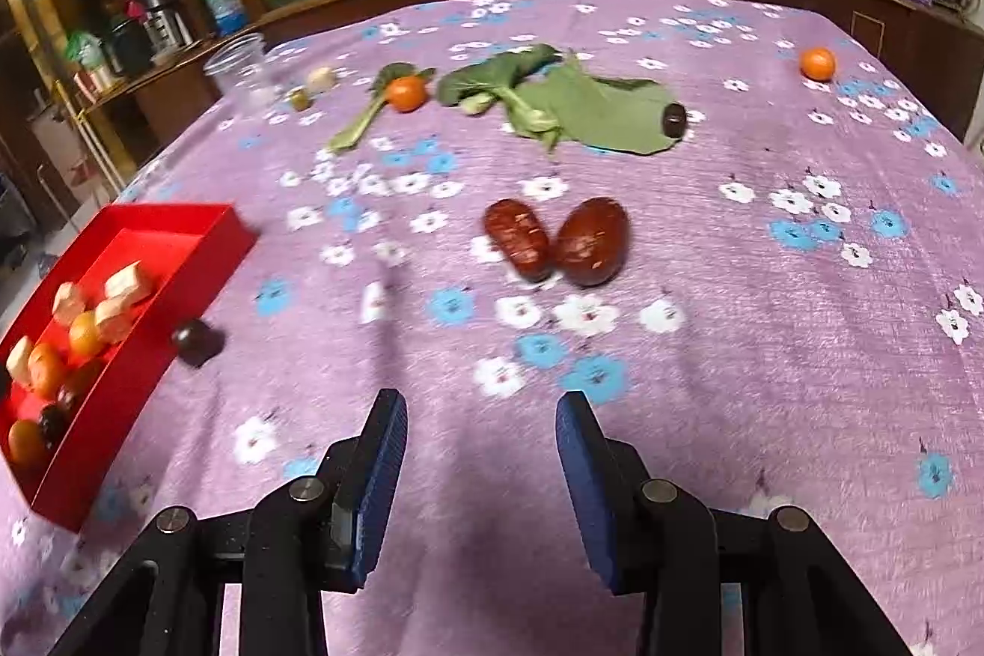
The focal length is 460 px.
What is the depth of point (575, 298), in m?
0.21
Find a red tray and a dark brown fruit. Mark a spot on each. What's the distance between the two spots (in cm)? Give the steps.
Red tray: at (158, 240), depth ≈ 32.5 cm
Dark brown fruit: at (595, 237), depth ≈ 19.6 cm
Gap in the image plane ≈ 32.7 cm
Depth gap = 32.5 − 19.6 = 12.9 cm
Straight-line distance = √(gap in the image plane² + depth gap²) = √(32.7² + 12.9²) = 35.2 cm
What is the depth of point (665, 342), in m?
0.18
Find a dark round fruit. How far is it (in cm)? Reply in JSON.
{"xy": [673, 122], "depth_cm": 27.1}
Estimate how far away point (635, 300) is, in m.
0.20
